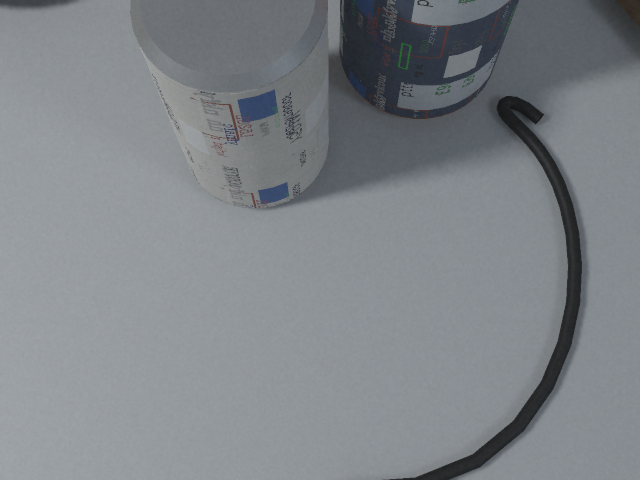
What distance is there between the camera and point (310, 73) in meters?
0.30

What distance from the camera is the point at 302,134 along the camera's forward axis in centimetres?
33.5

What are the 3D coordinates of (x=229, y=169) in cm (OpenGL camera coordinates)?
(-3.6, 2.8, -34.6)

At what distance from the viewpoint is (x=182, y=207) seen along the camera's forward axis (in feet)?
1.29

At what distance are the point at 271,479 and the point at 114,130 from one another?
0.572 ft

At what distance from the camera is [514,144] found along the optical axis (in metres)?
0.40

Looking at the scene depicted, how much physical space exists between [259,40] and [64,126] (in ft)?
0.53

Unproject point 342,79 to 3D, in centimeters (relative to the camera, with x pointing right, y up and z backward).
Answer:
(1.1, 7.6, -41.2)

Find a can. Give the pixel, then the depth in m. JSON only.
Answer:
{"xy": [242, 91], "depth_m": 0.281}

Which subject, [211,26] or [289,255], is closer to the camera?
[211,26]

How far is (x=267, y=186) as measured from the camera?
0.36m

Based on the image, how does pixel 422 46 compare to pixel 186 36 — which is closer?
pixel 186 36

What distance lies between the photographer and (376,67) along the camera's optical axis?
1.210ft

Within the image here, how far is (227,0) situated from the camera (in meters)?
0.29

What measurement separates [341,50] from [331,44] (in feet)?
0.07

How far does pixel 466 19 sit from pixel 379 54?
47 millimetres

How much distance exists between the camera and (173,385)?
0.37m

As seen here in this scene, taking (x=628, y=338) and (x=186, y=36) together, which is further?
(x=628, y=338)
